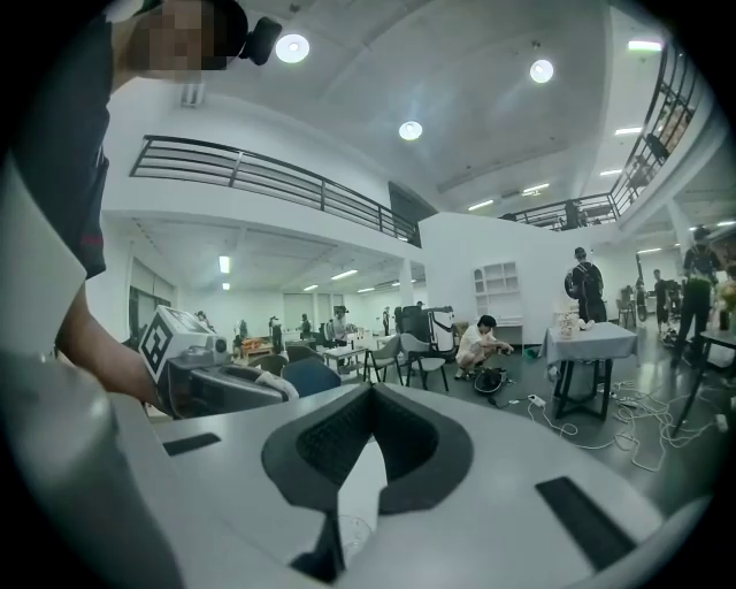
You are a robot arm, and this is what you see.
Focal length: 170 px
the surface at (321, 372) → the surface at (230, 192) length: 3071 millimeters
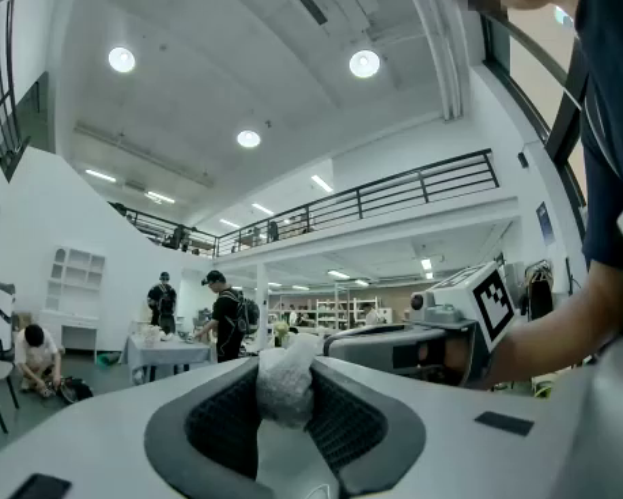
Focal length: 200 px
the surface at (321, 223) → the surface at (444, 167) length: 3543 millimeters
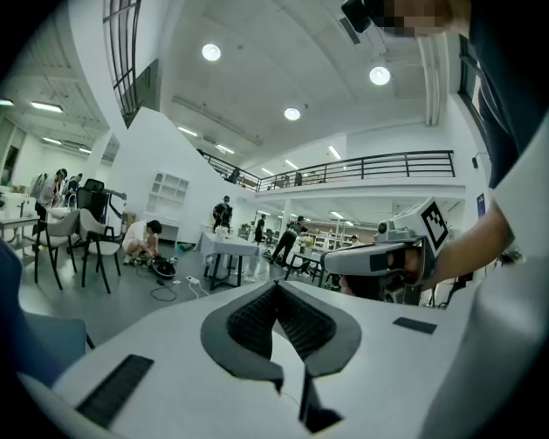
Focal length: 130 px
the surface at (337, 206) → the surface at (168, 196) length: 6958 millimeters
